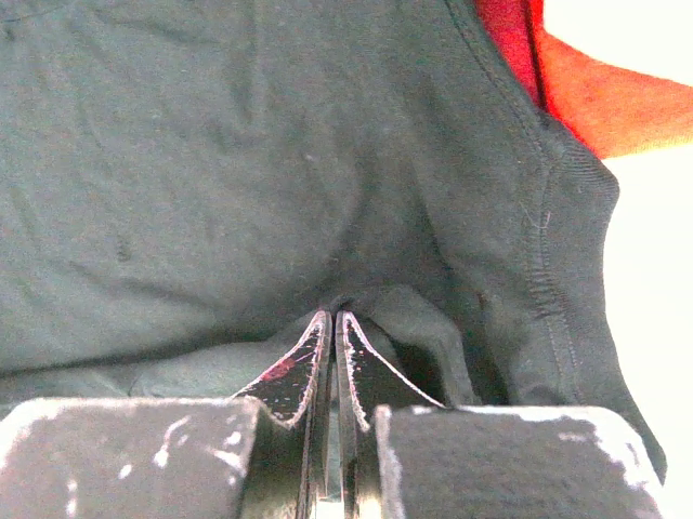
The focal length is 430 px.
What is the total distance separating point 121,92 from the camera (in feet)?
0.748

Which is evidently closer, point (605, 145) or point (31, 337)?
point (605, 145)

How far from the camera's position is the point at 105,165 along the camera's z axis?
248mm

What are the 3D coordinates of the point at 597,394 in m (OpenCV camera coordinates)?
(0.105, 0.055, 0.177)

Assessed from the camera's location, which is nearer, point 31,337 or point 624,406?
point 624,406

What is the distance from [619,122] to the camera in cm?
13.8

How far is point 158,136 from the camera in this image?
22.9 cm

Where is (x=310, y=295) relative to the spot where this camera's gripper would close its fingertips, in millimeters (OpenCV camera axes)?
(-16, -2, 83)

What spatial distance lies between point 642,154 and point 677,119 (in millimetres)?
17

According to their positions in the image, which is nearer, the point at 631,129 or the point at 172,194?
the point at 631,129

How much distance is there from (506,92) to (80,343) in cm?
31.0

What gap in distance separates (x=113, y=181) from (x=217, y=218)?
74 mm

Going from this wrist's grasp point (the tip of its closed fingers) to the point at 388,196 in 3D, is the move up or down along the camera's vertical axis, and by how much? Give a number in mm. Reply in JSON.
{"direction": "up", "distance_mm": 51}

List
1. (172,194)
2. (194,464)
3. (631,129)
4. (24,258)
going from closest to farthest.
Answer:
(194,464), (631,129), (172,194), (24,258)

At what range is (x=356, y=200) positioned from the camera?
0.658 feet

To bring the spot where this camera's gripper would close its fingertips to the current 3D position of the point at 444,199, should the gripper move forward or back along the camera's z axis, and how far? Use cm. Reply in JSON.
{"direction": "forward", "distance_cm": 3.4}

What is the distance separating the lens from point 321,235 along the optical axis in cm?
21.4

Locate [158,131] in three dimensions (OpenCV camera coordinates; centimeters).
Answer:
(-10.1, -7.1, 22.8)

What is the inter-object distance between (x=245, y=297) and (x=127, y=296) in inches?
3.56

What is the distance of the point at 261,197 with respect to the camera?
0.715 feet

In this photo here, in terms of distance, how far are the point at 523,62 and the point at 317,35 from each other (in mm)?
88

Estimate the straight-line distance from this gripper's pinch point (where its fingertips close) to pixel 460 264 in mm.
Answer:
71

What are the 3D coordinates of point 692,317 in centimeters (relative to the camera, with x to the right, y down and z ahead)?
(13.6, 2.1, 16.5)

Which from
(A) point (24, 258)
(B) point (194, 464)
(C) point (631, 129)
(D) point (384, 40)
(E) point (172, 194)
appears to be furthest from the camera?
(A) point (24, 258)

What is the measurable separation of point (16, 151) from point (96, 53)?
94 mm

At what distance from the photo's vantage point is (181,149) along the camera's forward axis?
8.90 inches

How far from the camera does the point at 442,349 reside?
192 mm
